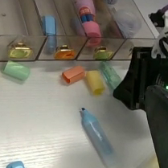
Given the point at (22, 160) and the point at (79, 128), return the one closer to the camera.
The closer one is the point at (22, 160).
Tell me how far into the scene the blue marker at (97, 136) sits, measured from the camera.
About 0.498 meters from the camera.
Depth reading at the point at (76, 136)?
I'd estimate 0.493 meters.
